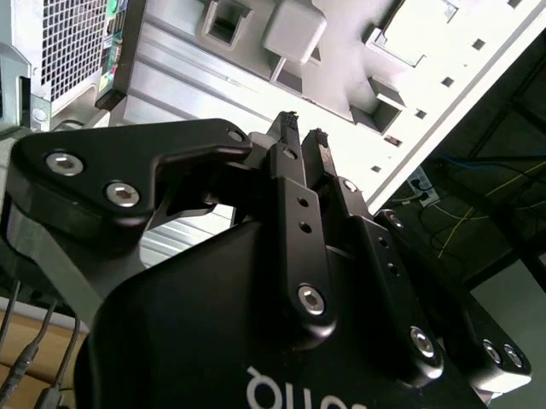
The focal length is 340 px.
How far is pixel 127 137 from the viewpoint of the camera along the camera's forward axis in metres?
0.088

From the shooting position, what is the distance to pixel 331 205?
0.126 meters

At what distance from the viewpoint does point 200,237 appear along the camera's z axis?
1.633 feet

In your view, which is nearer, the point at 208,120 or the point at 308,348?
the point at 308,348

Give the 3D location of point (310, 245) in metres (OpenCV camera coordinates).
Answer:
(0.010, 0.011, 0.085)

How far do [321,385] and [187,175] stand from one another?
0.073 metres

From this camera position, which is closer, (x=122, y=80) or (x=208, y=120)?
(x=208, y=120)

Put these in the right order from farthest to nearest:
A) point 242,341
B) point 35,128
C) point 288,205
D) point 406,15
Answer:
point 406,15
point 35,128
point 288,205
point 242,341

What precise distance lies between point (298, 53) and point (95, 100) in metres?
0.214

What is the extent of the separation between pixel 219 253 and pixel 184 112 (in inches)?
12.83

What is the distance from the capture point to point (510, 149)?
124.0 cm

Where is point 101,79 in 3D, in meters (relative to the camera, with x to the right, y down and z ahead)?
(-0.155, -0.113, 0.307)

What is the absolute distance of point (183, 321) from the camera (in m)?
0.061

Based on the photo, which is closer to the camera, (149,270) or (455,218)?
(149,270)

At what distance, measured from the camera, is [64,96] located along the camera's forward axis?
0.815 ft

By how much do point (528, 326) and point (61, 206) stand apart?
1.846m

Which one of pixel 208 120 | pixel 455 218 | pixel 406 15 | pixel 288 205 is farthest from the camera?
pixel 455 218

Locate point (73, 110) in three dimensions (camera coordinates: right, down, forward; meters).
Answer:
(-0.162, -0.077, 0.275)

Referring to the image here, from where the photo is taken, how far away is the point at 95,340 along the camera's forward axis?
0.056 m

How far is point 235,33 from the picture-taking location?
0.280 meters

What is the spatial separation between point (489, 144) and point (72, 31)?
1.375 meters

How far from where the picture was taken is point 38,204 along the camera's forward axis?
0.224 ft

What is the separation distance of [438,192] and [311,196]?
4.759ft
